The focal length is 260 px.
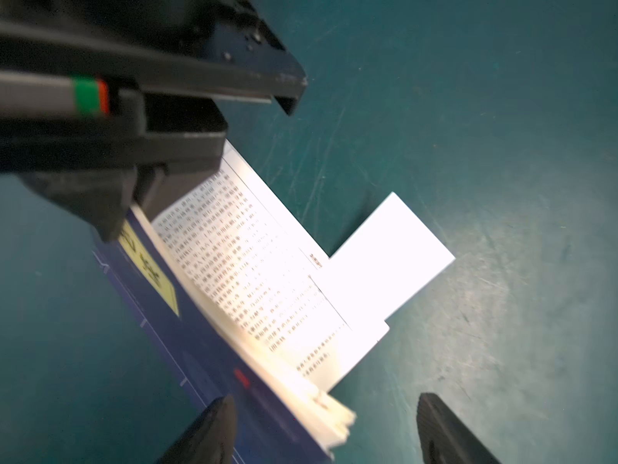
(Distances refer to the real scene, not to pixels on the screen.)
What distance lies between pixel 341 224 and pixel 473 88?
135 mm

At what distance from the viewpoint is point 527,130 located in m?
0.17

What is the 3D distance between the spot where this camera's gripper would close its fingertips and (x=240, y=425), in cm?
8.2

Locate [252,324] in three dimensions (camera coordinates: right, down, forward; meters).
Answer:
(-0.038, 0.060, 0.179)

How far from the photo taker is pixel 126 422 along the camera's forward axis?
188 millimetres

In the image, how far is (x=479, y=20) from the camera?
0.19 metres

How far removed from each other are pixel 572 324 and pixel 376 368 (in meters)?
0.12

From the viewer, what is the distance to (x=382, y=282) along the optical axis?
0.17 meters

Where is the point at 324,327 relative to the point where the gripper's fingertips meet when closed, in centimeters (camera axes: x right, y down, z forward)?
(0.3, 0.6, 7.9)

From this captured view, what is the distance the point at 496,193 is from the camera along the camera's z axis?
0.555ft

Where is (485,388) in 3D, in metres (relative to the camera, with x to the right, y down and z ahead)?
(0.111, 0.091, 0.151)

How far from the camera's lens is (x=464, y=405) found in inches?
5.95

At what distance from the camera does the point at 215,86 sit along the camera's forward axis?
3.27 inches

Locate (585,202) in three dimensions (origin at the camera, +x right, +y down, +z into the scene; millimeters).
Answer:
(182, -19, 158)

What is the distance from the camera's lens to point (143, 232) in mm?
108

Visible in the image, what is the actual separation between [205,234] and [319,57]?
6.18 inches

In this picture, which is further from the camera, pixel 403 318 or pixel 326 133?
pixel 326 133

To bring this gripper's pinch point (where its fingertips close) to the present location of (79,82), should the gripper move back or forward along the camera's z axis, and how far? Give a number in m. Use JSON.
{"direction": "back", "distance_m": 0.028}

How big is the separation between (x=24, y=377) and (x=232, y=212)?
19.8 centimetres

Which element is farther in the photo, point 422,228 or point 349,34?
point 349,34

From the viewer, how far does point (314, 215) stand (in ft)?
0.62

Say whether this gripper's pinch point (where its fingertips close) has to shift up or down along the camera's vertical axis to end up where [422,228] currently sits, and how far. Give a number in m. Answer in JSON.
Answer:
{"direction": "up", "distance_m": 0.056}

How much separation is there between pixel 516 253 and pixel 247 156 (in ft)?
0.66

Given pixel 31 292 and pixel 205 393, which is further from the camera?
pixel 31 292

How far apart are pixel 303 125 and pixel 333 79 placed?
4.2 cm
